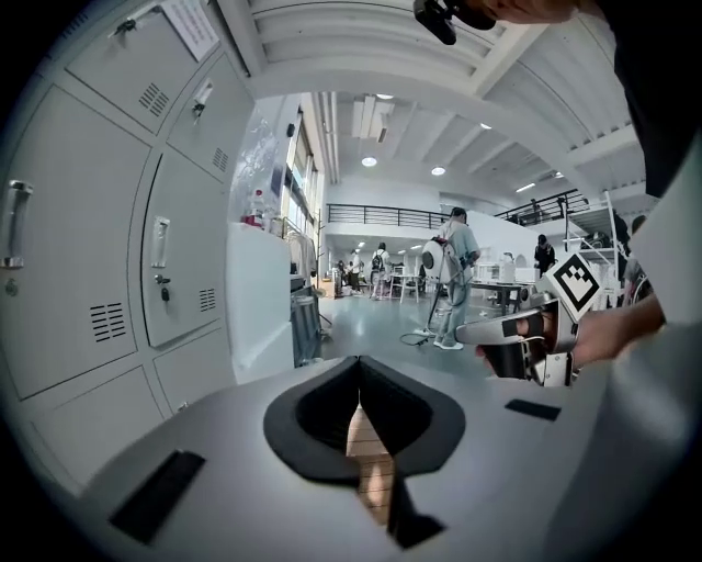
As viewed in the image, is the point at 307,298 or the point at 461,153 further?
the point at 461,153

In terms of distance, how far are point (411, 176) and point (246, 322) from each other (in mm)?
6566

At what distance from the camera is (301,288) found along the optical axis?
1758 mm

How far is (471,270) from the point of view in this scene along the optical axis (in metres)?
1.517

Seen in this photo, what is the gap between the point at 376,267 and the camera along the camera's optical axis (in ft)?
16.390

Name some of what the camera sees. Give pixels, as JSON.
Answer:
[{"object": "lockers", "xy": [163, 265]}]

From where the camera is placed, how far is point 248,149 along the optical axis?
0.586 metres

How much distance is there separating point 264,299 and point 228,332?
23.8cm

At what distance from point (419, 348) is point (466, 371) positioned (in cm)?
61.8

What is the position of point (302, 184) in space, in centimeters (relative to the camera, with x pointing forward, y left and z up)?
(406.1, 140.5, 259.2)

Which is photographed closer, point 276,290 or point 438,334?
point 276,290

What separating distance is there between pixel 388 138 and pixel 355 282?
470.3 cm

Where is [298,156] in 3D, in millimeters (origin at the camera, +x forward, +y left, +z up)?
(3455, 1361, 3073)

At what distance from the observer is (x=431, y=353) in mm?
1644

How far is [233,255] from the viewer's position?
513 mm

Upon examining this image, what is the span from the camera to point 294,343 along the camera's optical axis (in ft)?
3.861

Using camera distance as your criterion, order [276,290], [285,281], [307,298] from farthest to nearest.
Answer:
[307,298] → [285,281] → [276,290]

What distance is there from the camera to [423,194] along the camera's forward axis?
5.332 metres
